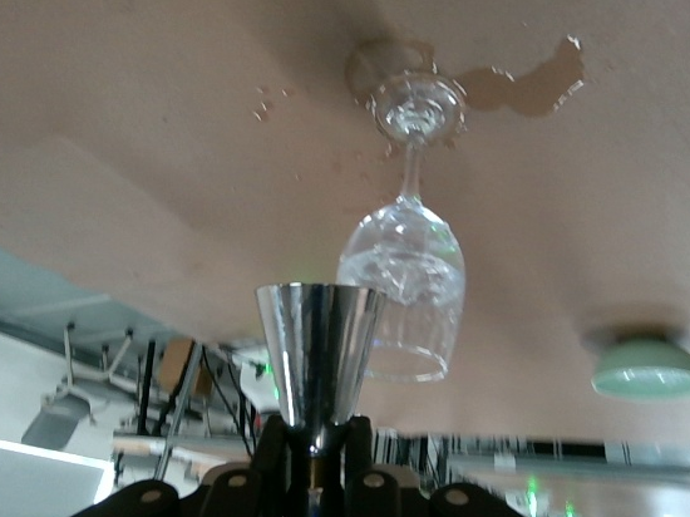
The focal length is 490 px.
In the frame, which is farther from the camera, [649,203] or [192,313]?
[192,313]

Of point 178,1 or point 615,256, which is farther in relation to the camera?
point 615,256

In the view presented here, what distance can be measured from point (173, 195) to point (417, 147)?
262mm

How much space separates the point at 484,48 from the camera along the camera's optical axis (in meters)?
0.310

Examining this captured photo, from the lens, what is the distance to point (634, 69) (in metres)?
0.307

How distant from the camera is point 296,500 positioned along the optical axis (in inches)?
5.33

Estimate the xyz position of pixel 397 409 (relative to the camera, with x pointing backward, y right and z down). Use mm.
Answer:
(-1199, 130, 378)

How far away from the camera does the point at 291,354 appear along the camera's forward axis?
138 mm

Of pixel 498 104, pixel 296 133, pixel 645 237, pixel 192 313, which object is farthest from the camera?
pixel 192 313

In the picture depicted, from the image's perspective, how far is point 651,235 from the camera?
1.465ft

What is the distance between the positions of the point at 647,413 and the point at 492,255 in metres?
0.682

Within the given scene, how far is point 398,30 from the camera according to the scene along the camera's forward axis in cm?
30.8

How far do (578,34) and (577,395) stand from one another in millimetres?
779

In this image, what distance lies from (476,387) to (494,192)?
2.005 feet

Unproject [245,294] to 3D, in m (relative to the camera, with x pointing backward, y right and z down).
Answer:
(-0.700, -0.144, 0.052)

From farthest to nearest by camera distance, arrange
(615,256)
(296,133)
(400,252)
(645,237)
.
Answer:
(615,256), (645,237), (296,133), (400,252)

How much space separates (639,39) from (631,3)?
0.026 m

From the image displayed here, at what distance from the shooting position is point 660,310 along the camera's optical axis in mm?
568

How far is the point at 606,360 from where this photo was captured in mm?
650

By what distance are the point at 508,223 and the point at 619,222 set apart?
0.096 m

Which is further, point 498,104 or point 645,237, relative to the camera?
point 645,237

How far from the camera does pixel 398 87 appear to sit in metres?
0.346

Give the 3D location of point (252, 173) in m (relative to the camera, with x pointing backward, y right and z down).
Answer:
(-0.455, -0.086, -0.078)
